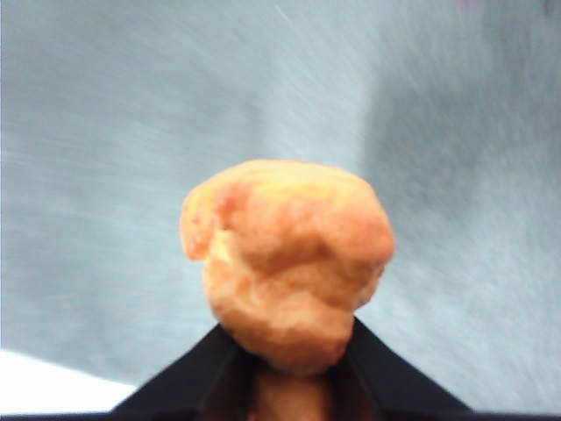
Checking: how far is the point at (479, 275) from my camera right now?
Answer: 21.2 centimetres
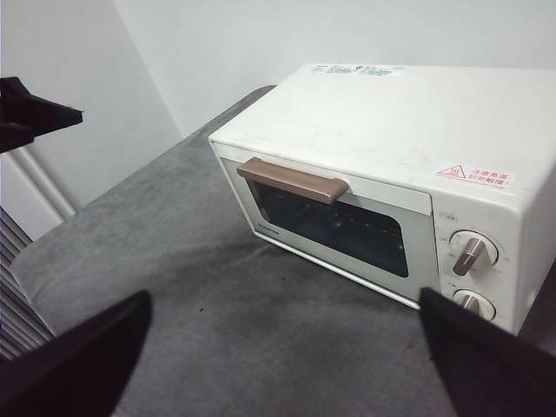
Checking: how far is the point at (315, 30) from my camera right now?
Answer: 85.9 centimetres
